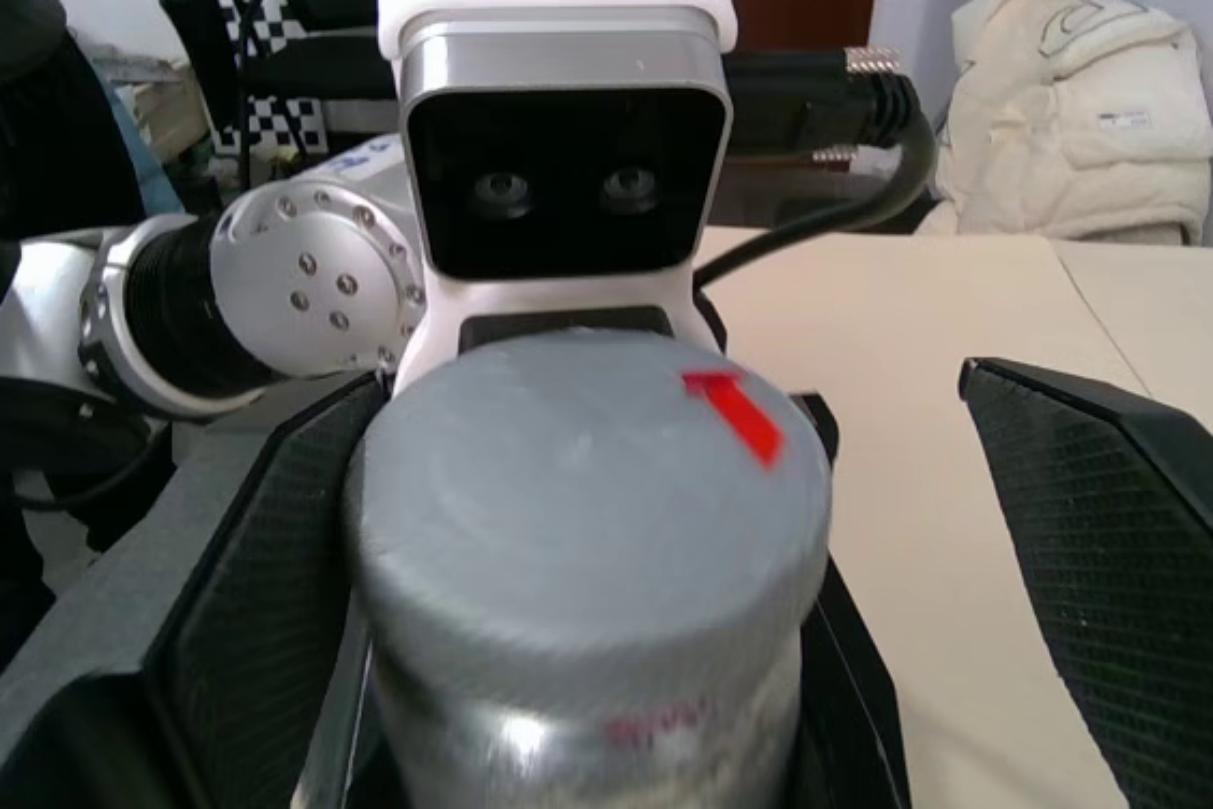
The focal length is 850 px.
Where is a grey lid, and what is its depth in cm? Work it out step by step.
Location: (573, 543)
Endpoints: (347, 521), (826, 521)
Apparent span = 826 - 347 = 479 px
Real span ≈ 4.4 cm
Distance from the camera = focal length · real span / apparent span = 850 · 4.4 / 479 = 7.8 cm
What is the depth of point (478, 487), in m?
0.077
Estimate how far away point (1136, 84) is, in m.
1.004
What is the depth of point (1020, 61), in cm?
115.4
